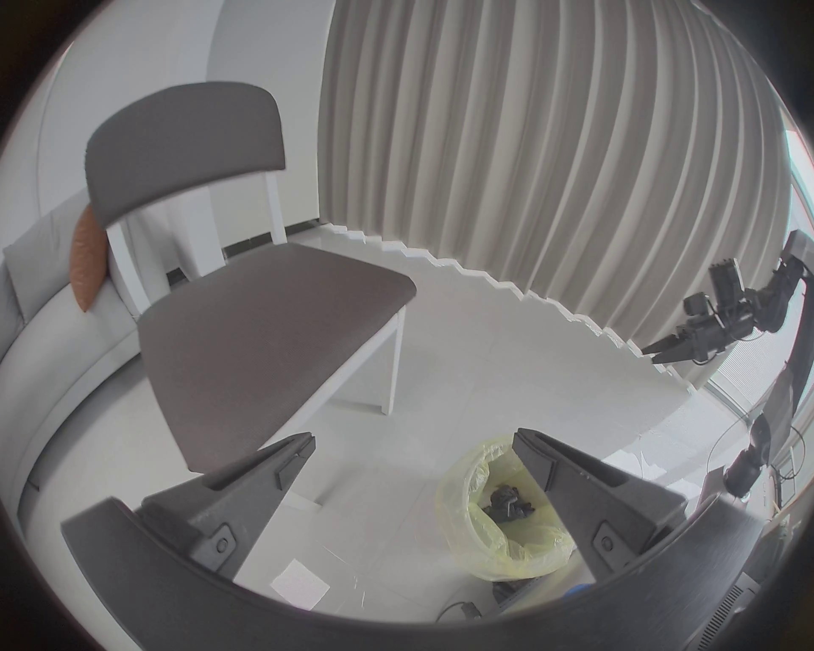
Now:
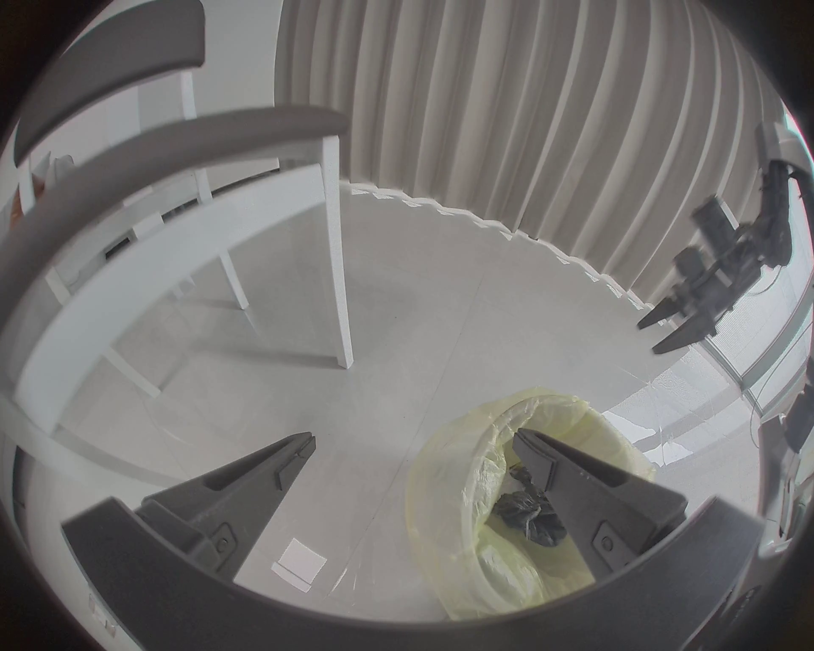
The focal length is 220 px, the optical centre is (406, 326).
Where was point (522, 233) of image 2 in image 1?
[533, 293]
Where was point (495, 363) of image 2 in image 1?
[497, 413]
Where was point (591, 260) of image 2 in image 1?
[595, 316]
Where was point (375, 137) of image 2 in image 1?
[407, 201]
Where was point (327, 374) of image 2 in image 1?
[373, 416]
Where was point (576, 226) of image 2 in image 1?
[581, 287]
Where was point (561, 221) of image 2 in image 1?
[568, 283]
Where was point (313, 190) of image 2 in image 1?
[391, 324]
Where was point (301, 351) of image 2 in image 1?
[354, 397]
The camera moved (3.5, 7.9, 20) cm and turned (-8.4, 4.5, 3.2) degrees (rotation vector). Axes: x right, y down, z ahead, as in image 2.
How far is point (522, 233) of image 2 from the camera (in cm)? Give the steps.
Same point in image 1: (533, 293)
Lens distortion: too large to triangulate
Depth ~ 115.1 cm
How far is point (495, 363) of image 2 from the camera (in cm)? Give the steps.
Same point in image 1: (497, 413)
Lens distortion: too large to triangulate
Depth ~ 53.2 cm
